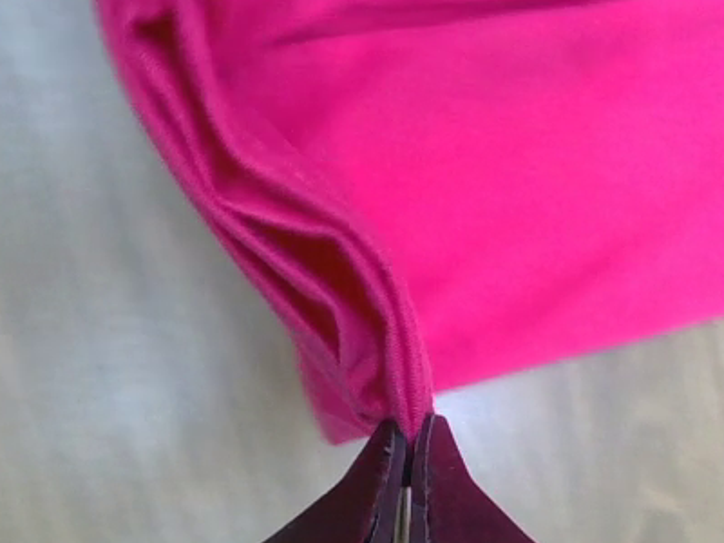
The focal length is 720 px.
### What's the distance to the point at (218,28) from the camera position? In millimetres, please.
It's roughly 196 millimetres from the lens.

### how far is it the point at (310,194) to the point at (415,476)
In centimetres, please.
It comes to 10.0 centimetres.

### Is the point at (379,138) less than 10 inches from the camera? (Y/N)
Y.

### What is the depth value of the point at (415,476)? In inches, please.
About 4.2 inches from the camera.

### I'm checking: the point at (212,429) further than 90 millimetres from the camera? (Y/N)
Y.

